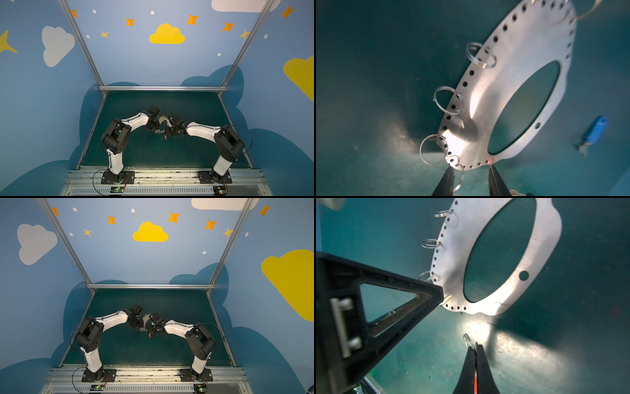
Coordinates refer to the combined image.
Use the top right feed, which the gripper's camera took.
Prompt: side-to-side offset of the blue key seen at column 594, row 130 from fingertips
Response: Right: 21.2 cm

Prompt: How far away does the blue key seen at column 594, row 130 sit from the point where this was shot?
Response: Approximately 18.5 cm

